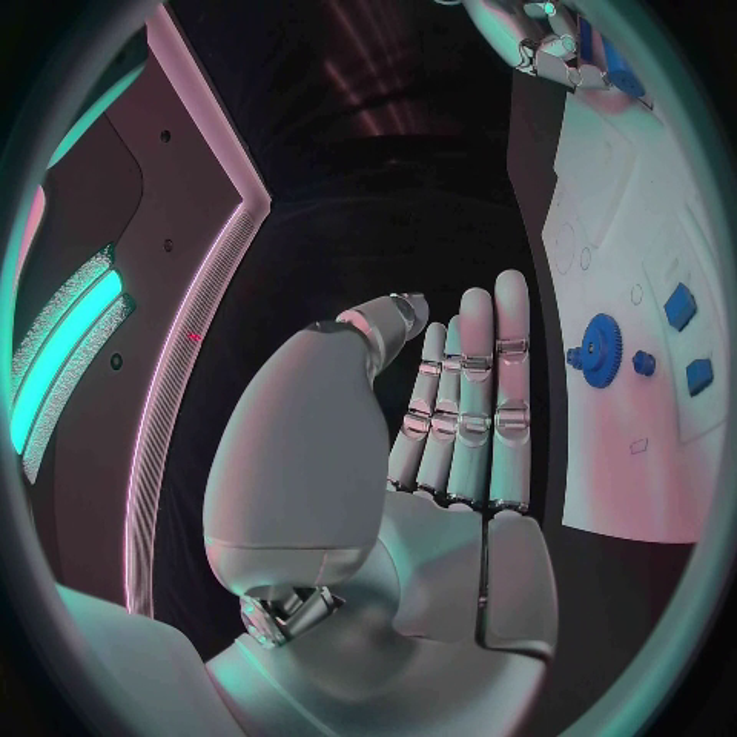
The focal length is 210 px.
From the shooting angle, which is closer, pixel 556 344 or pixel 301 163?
pixel 556 344

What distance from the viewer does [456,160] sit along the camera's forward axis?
3.254 feet

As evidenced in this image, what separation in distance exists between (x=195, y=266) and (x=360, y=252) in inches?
41.35

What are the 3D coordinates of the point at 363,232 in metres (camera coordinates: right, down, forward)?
(-0.043, -0.554, 0.978)

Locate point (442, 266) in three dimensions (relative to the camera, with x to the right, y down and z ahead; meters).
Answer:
(0.298, -0.345, 0.810)

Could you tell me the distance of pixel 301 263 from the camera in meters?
1.021

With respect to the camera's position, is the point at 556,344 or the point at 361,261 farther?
the point at 361,261

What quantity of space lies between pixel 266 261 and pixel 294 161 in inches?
25.37

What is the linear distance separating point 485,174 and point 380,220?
0.696 metres

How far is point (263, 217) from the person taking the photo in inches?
51.43

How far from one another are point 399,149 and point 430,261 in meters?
0.746

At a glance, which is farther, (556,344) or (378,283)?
(378,283)

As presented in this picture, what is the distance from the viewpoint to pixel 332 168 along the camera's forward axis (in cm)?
116.2

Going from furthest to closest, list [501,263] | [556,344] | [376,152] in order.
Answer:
[376,152], [501,263], [556,344]

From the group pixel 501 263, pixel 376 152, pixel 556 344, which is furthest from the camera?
pixel 376 152

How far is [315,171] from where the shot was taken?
118.5 centimetres

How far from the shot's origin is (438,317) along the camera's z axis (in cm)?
74.1

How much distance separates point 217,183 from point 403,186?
1251mm

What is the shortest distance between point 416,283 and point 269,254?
0.919 meters

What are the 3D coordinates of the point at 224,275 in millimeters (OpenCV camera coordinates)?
(-970, -498, 1141)

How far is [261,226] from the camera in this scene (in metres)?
1.277

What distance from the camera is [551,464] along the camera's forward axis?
23.9 centimetres

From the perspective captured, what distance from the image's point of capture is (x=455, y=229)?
0.852 meters
